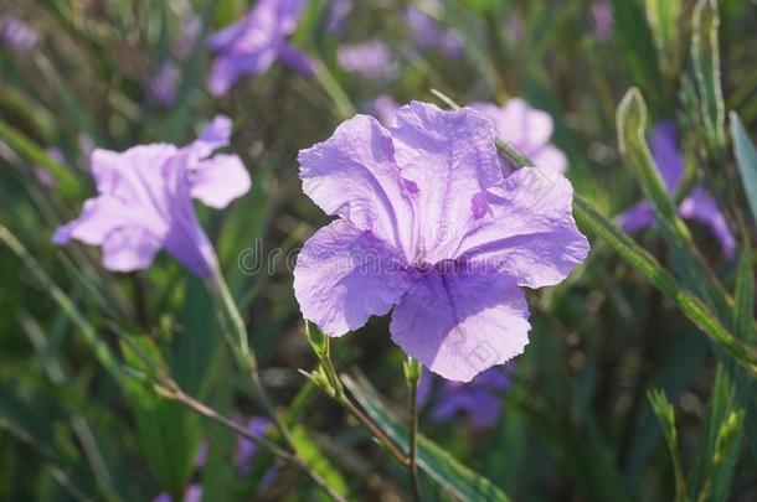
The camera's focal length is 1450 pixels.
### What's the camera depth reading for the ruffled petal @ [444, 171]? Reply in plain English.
Looks like 24.4 centimetres.

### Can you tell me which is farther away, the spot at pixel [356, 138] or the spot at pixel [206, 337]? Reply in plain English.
The spot at pixel [206, 337] is further away.

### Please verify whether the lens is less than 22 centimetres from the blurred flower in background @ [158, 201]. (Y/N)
N

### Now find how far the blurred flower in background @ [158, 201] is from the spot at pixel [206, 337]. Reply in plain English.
Straight line: 4.1 centimetres.

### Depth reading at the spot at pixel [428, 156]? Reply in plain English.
Around 24.3 centimetres.

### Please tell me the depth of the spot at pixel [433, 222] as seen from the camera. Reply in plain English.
25.1 centimetres, roughly.

